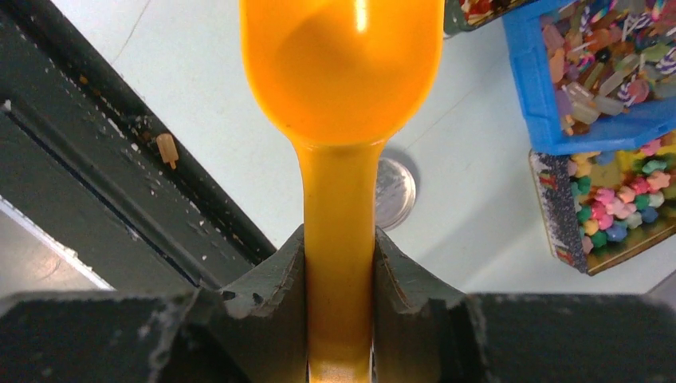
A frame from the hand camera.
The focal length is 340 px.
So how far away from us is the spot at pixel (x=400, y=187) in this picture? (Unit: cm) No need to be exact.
39cm
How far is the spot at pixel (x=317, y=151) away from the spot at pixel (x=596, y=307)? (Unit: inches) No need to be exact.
3in
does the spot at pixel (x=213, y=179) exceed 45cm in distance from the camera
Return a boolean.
false
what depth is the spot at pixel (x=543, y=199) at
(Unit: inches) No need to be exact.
17in
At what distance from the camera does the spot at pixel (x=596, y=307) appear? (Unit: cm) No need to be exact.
3cm
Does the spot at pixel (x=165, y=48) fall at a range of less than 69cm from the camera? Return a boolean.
true
